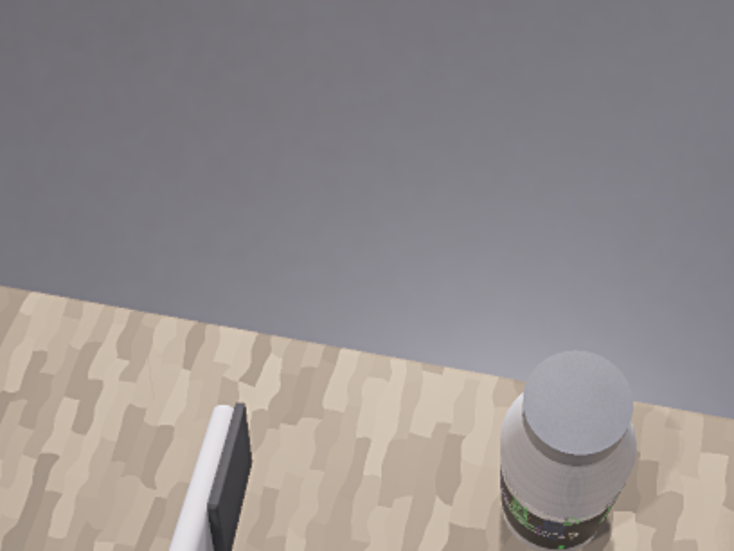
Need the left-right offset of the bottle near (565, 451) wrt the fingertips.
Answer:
2.8 centimeters to the right
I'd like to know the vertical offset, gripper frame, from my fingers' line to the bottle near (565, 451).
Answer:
6.8 centimeters down
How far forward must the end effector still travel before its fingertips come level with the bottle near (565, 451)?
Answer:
About 7.6 centimeters
